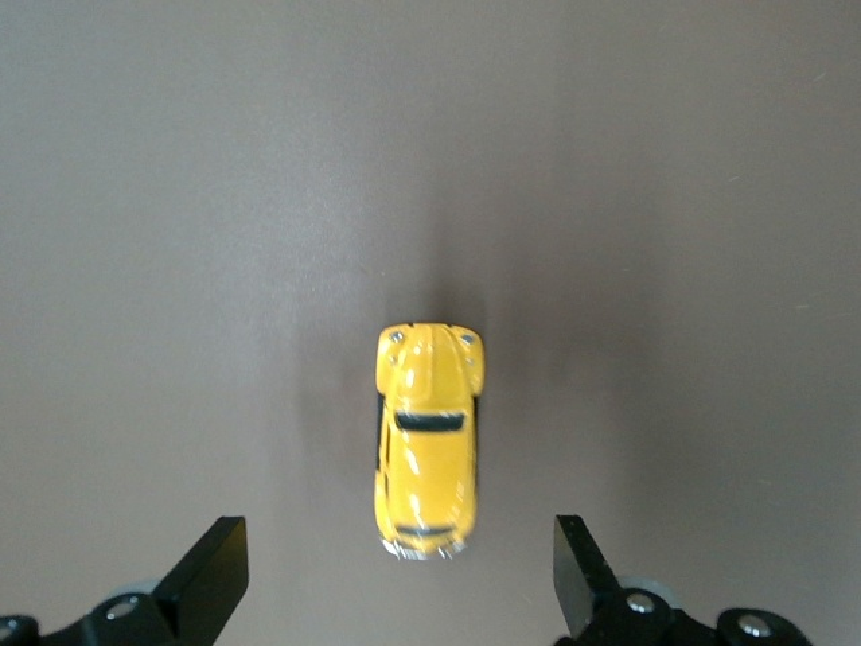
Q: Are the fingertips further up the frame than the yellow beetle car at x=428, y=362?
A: No
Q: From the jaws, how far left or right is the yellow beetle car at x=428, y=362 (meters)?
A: 0.008 to the right
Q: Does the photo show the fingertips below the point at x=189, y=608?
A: No
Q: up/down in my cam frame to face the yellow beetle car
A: up
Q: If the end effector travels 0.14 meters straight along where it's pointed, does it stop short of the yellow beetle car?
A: No
